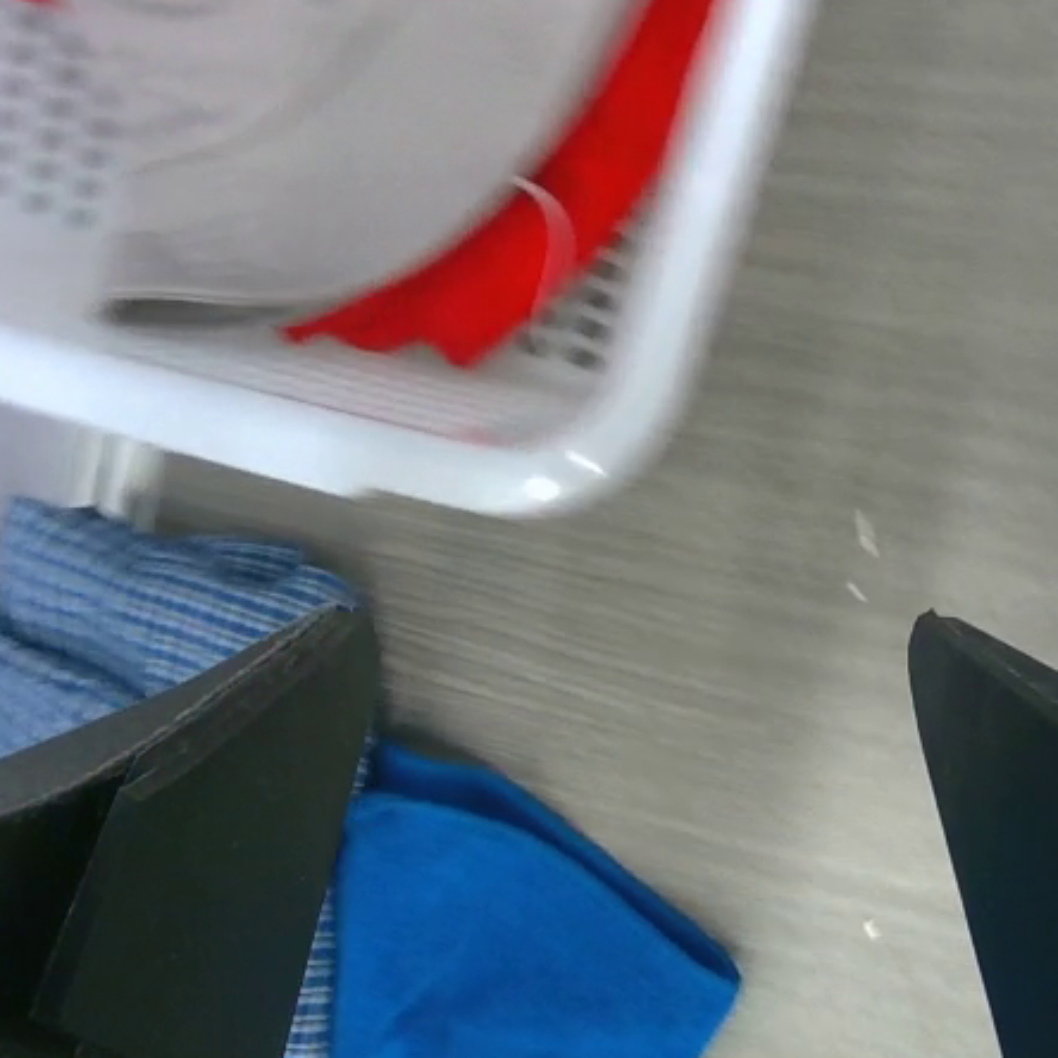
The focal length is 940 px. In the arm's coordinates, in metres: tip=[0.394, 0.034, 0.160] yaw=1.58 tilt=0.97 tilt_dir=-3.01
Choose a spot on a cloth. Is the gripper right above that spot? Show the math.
Cloth: pixel (508, 959)
Going straight down, the gripper lands at: (727, 619)
Gap right in the picture ≈ -0.066 m
Gap up in the picture ≈ -0.102 m
Picture right, in the arm's axes = (cos(yaw), sin(yaw)) = (cos(1.58), sin(1.58)) = (-0.009, 1.000)
Picture up, in the arm's axes = (-sin(yaw), cos(yaw)) = (-1.000, -0.009)
Move = gap right · picture right + gap up · picture up = -0.066 · (-0.009, 1.000) + (-0.102) · (-1.000, -0.009) = (0.103, -0.065) m
Goal = tip + move = (0.394, 0.034) + (0.103, -0.065) = (0.497, -0.031) m
Distance to move = √(0.103² + (-0.065)²) = 0.122 m
Lined up (within 0.02 m)? 0.122 ≥ 0.02, so no
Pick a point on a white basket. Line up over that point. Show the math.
White basket: pixel (5, 122)
Going straight down, the gripper lands at: (727, 619)
Gap right in the picture ≈ -0.219 m
Gap up in the picture ≈ 0.155 m
Picture right, in the arm's axes = (cos(yaw), sin(yaw)) = (cos(1.58), sin(1.58)) = (-0.009, 1.000)
Picture up, in the arm's axes = (-sin(yaw), cos(yaw)) = (-1.000, -0.009)
Move = gap right · picture right + gap up · picture up = -0.219 · (-0.009, 1.000) + 0.155 · (-1.000, -0.009) = (-0.153, -0.220) m
Goal = tip + move = (0.394, 0.034) + (-0.153, -0.220) = (0.241, -0.186) m
Distance to move = √((-0.153)² + (-0.220)²) = 0.268 m
Lined up to begin with (within 0.02 m)? 0.268 ≥ 0.02, so no
